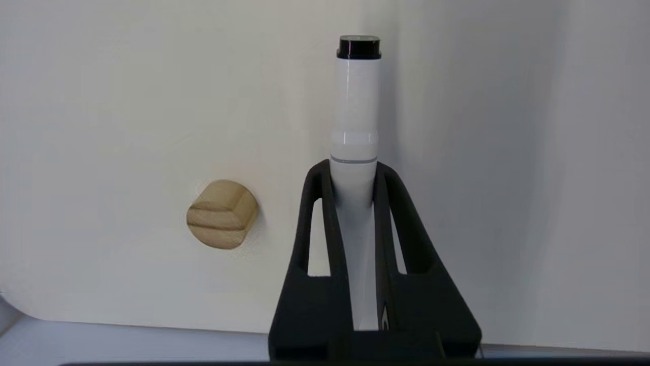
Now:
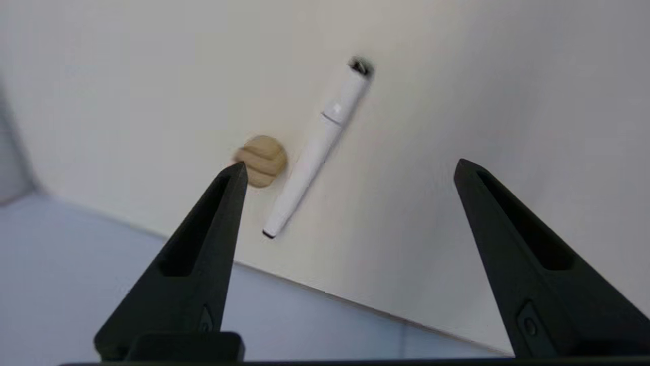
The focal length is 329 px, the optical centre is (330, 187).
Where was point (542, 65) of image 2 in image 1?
out of view
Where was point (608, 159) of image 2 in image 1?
out of view
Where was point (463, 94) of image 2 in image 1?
[454, 22]
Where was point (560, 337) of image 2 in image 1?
on the gripper
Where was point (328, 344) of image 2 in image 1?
out of view
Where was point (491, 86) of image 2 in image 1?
out of view
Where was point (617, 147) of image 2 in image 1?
out of view
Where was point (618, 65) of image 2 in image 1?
out of view
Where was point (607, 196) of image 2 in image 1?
out of view
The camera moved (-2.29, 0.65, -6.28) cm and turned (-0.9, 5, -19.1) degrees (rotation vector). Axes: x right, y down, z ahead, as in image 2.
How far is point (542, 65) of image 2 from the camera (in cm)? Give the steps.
Same point in image 1: out of view, so can't triangulate
Depth ≈ 17.0 cm
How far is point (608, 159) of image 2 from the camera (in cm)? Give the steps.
Same point in image 1: out of view, so can't triangulate
Depth ≈ 18.1 cm
